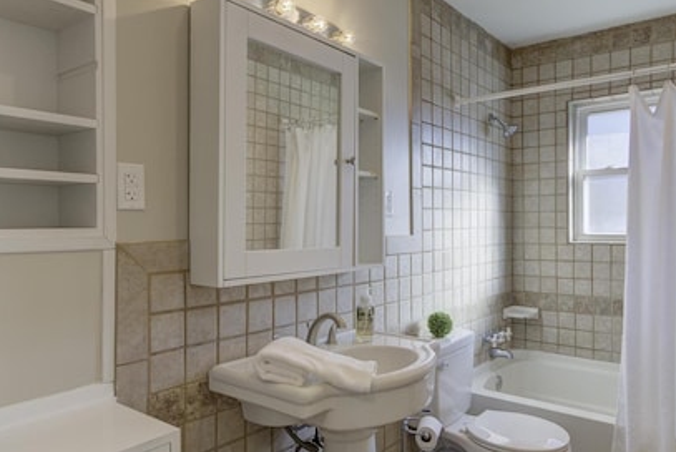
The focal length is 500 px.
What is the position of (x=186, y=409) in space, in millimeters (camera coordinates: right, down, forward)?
(-404, 495, 1437)

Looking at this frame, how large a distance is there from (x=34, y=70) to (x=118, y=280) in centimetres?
53

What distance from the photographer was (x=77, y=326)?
48.6 inches

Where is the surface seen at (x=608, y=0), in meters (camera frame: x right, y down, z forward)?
(1.43, -1.19, 2.45)

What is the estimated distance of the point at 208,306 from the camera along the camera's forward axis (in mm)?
1480

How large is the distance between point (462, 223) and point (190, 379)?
1.71m

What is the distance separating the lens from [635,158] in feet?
6.91

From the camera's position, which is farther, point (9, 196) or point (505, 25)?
point (505, 25)

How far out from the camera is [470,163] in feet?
9.11

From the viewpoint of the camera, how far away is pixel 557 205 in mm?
3058

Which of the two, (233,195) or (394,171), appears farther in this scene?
(394,171)

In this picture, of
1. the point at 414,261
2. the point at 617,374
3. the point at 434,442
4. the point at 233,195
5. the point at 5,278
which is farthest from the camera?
the point at 617,374

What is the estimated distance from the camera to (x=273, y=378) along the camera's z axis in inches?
52.8

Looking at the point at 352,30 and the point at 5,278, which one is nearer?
the point at 5,278

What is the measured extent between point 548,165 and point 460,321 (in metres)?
1.21

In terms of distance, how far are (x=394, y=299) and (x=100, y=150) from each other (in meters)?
1.36

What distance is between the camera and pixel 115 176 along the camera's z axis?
1.27 meters

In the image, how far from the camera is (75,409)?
1224 mm

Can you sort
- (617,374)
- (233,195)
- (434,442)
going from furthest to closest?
(617,374)
(434,442)
(233,195)

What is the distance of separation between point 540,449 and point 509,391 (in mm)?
1144

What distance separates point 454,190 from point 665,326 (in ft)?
3.75

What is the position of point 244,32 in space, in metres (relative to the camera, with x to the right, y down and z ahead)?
(-0.26, -0.54, 1.39)

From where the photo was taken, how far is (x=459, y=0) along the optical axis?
2.52m
